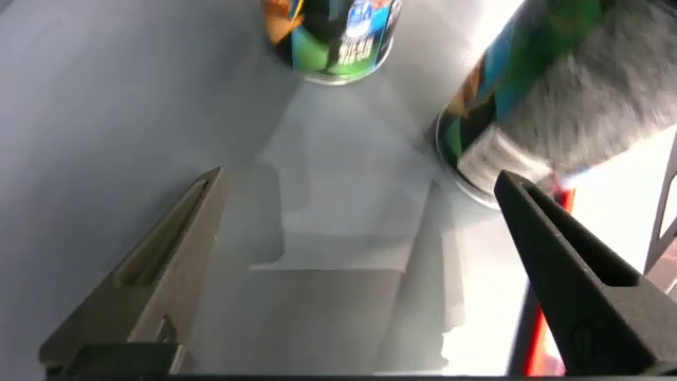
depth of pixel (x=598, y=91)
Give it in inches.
3.4

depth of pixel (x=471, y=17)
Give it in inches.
7.3

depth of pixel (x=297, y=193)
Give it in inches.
5.8

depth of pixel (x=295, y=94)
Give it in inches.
6.4

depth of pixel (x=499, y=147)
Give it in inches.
4.9

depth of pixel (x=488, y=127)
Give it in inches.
4.9

